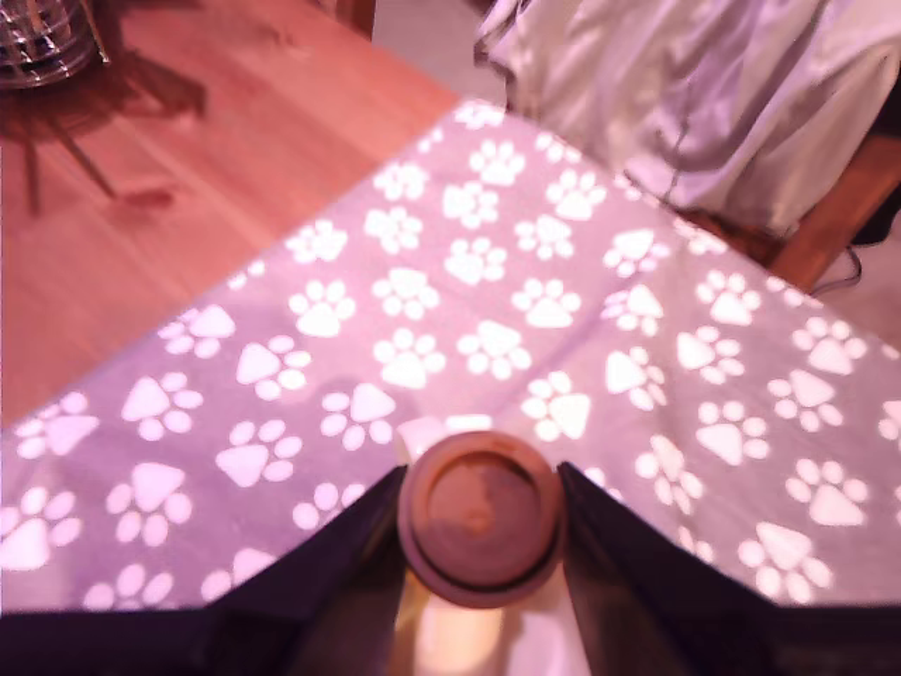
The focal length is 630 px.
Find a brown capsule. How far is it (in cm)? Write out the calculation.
Location: (482, 517)
Opposite edges: (481, 431), (481, 607)
Size in the image = 607 - 431 = 176 px
True size ≈ 3.0 cm
Distance from the camera = focal length · true size / size in the image = 630 · 3.0 / 176 = 10.7 cm
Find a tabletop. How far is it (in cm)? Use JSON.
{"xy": [465, 296], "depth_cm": 32.2}
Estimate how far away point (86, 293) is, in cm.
31.0
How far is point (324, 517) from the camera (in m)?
0.25
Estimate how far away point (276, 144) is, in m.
0.39
